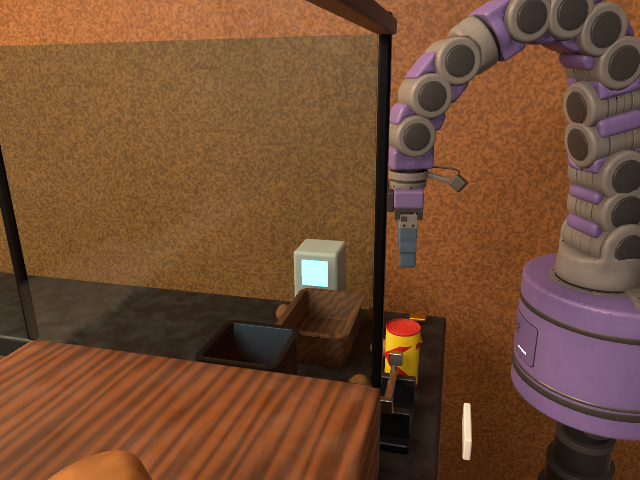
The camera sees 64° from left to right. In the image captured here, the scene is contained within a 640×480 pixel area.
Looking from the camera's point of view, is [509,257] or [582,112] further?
[509,257]

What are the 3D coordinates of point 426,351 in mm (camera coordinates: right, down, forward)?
(240, 251, 1147)

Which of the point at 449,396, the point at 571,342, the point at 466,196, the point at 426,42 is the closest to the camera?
the point at 571,342

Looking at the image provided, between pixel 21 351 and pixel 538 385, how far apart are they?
96.9cm

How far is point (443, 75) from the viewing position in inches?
32.10

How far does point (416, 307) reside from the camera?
5.911 ft

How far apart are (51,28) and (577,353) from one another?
76.99 inches

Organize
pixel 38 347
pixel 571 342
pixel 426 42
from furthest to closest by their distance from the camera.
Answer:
1. pixel 426 42
2. pixel 571 342
3. pixel 38 347

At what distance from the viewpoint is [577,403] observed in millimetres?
975

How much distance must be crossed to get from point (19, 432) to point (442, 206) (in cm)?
133.4

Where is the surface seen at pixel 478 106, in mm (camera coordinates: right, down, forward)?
(483, -407, 1551)

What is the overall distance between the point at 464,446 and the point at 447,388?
1108 mm

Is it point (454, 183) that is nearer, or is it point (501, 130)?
point (454, 183)

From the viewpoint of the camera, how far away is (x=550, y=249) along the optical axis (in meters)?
1.625

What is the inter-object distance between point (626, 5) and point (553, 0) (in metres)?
0.790

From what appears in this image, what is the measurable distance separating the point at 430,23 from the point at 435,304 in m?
0.913

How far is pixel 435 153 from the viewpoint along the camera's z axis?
162.5cm

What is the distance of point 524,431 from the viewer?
72.49 inches

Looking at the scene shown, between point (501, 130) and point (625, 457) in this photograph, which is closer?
point (501, 130)

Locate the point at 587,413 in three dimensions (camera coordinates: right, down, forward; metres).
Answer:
(0.508, 0.330, 0.966)

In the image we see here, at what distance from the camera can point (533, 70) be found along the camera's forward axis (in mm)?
1484

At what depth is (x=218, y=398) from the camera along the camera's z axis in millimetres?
723

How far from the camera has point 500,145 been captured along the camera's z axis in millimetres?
1568
